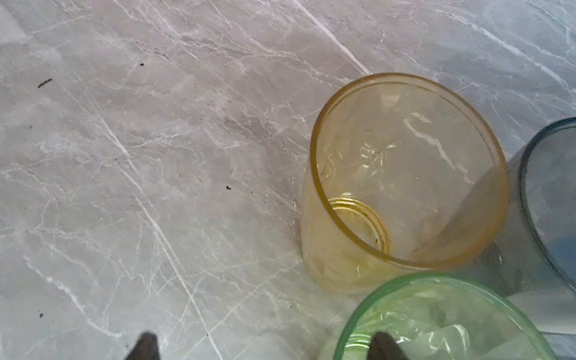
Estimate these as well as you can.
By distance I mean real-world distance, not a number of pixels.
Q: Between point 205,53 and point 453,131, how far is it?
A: 22.8 centimeters
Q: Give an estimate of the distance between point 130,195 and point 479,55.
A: 31.5 centimeters
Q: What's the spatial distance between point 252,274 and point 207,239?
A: 3.8 centimeters
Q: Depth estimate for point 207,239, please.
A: 30.8 centimeters
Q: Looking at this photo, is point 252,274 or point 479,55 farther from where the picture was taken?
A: point 479,55
